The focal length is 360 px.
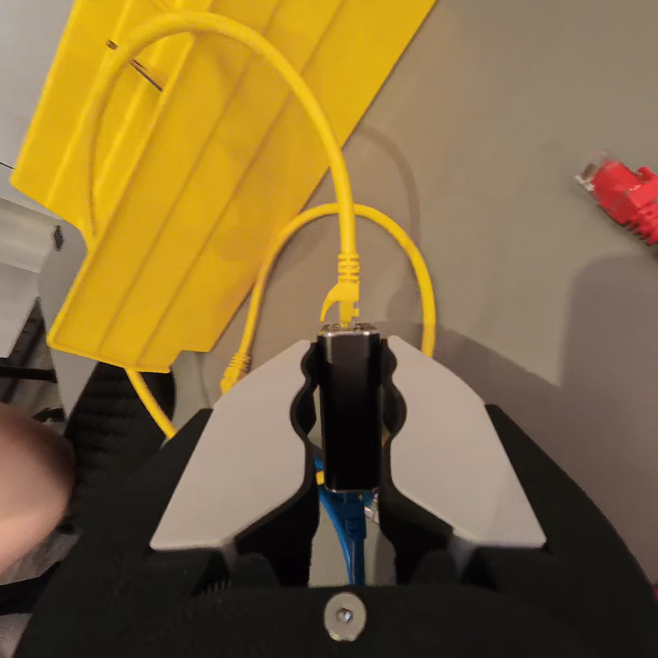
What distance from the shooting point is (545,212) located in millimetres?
157

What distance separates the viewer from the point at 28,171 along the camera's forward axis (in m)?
0.329

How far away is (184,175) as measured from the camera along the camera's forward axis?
19.2cm

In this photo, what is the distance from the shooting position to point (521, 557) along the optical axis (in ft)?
0.183

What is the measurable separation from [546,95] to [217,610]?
8.61 inches

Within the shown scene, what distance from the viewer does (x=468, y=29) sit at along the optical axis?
7.98 inches

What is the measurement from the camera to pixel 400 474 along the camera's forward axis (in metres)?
0.073

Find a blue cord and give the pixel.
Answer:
[351,534]

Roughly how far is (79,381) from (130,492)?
0.432 m

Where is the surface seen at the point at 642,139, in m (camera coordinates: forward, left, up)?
(0.140, -0.121, 0.072)

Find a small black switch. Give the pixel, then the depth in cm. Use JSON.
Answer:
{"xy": [347, 413], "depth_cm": 12.6}

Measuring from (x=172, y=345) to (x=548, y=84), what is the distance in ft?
0.840

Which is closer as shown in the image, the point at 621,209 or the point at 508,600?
the point at 508,600

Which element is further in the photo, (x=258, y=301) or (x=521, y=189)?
(x=258, y=301)

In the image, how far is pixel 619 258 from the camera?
13.5cm

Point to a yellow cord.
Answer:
[293,85]

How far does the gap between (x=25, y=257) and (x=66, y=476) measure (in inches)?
101.23

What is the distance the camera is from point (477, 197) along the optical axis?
7.02 inches

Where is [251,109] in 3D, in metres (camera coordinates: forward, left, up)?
(0.193, 0.037, 0.106)

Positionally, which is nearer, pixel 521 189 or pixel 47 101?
pixel 521 189
